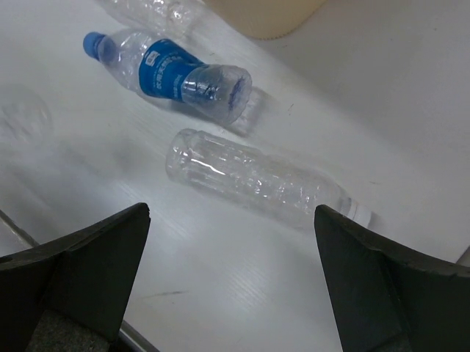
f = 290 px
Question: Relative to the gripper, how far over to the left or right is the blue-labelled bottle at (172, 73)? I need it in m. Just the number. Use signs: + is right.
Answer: -0.062

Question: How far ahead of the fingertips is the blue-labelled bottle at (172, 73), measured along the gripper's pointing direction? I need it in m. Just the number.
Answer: 0.172

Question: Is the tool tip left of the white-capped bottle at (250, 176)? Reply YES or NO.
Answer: YES

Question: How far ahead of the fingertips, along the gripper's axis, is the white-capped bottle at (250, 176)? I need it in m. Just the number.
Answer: 0.133

